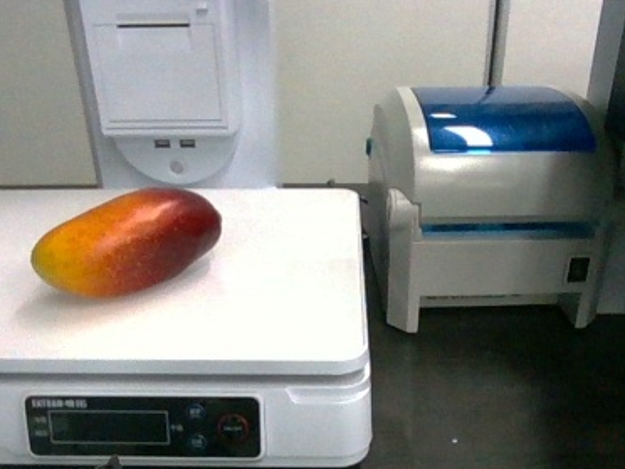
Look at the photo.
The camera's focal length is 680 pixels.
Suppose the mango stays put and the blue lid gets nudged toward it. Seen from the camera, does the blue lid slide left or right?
left
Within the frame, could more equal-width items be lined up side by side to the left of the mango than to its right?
no
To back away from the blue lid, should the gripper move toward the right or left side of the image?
left
